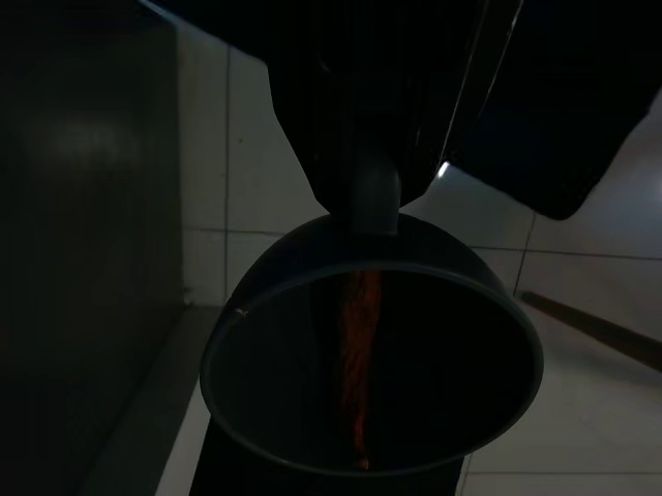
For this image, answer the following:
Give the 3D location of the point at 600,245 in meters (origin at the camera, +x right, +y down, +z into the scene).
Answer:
(0.578, -0.020, 0.873)

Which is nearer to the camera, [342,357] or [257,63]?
[342,357]

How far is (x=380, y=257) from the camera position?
0.071 metres

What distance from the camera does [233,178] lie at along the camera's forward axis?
0.777 m

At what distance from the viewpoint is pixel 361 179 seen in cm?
7.5

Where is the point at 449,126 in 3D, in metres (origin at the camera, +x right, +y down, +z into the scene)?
(0.019, -0.021, 0.066)

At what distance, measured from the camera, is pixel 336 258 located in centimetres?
7.3

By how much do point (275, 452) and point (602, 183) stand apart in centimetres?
92.6

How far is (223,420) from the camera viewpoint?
0.363 ft

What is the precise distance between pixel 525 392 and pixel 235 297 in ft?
0.261

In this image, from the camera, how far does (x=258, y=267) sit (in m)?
0.093

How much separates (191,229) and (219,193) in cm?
9.4

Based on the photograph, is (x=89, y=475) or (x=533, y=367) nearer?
(x=533, y=367)

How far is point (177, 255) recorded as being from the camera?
2.592 feet

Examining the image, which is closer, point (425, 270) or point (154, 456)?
point (425, 270)

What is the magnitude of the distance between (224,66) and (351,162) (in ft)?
2.371

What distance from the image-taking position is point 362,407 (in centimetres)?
14.0
